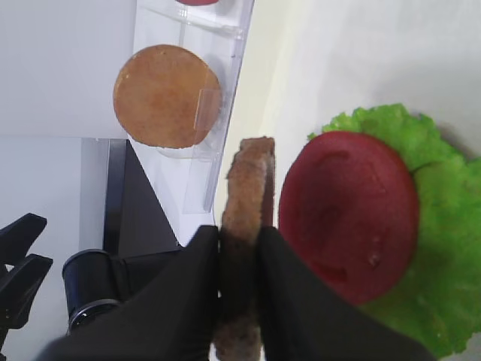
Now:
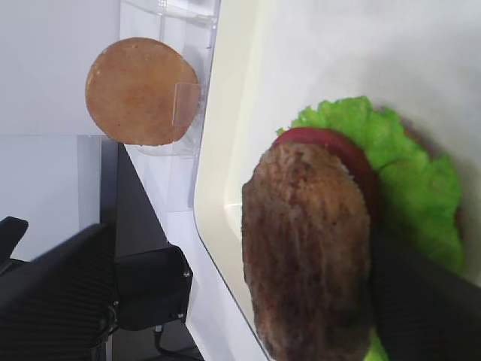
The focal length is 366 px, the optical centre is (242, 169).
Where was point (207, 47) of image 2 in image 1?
[231, 56]
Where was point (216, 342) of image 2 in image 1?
hidden
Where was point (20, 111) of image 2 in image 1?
[32, 113]
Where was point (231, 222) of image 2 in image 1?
hidden
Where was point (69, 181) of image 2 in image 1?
[72, 184]
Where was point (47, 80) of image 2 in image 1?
[60, 84]
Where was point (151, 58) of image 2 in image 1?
[177, 64]
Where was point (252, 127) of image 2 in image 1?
[275, 132]
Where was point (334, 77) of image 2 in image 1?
[365, 87]
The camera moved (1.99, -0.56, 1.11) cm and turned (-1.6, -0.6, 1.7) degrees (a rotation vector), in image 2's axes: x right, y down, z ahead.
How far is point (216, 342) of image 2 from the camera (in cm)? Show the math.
In image 1: hidden, so can't triangulate
Depth ≈ 35.8 cm
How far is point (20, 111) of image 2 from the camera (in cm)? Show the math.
In image 1: (32, 113)
Lens distortion: small
With the camera's turn undone = (32, 113) rotated by (1.6, 0.6, -1.7) degrees = (34, 109)
Shift in x = 34 - 20 = 14 px
Pixels from centre = 34 - 242 = -208 px
Depth = (focal length × move right - pixels from centre × move ahead) / shift = (366 × 1.99 - (-208) × 1.11) / 14 = (728.34 - (-230.88)) / 14 = 959.22 / 14 = 68.5 cm
